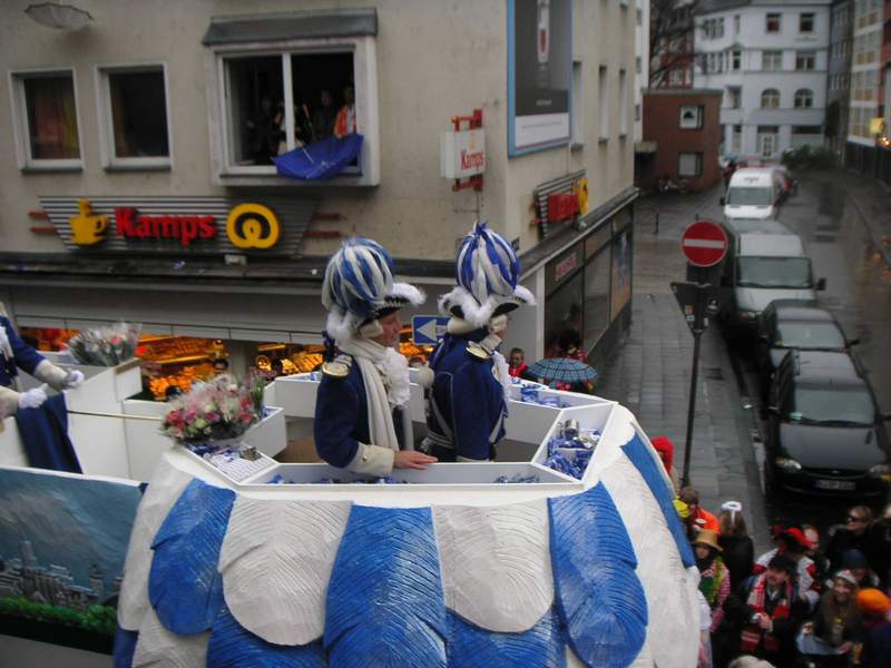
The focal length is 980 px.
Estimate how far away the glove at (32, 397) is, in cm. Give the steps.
Edges: (18, 401), (47, 395)
Actual size: about 14.2 cm
Apparent size = sqrt((47 - 18)^2 + (401 - 395)^2) = 30 px
Depth = focal length * actual size / apparent size = 980 * 14.2 / 30 = 463.9 cm
